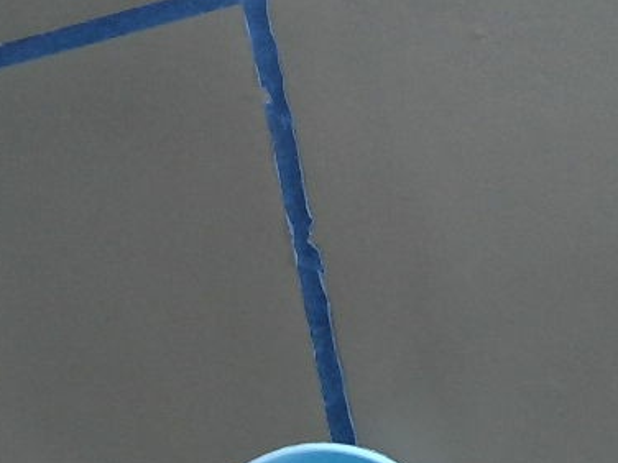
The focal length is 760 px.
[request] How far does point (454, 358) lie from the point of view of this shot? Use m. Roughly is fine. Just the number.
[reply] 0.27
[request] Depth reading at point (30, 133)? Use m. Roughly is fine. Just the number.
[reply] 0.31
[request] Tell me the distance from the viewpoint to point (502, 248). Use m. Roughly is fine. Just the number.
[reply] 0.28
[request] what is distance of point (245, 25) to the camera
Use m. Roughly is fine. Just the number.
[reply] 0.30
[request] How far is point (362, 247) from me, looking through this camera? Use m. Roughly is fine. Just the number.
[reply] 0.28
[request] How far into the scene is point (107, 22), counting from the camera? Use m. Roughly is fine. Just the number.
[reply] 0.31
